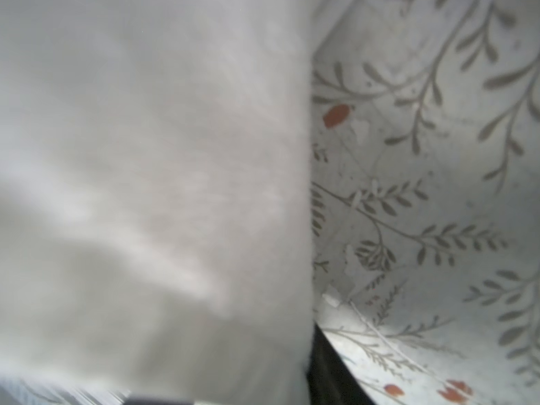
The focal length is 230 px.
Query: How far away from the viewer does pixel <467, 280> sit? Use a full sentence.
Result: The z-distance from the camera to pixel <467, 280> is 10.1 centimetres.
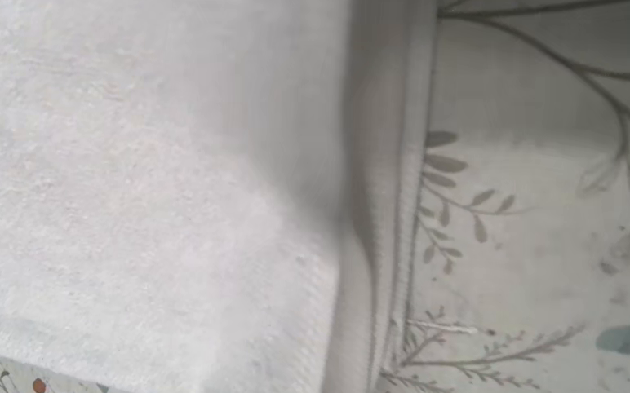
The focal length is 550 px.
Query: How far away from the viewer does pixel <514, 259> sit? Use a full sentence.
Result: The z-distance from the camera to pixel <514, 259> is 15.6 centimetres.
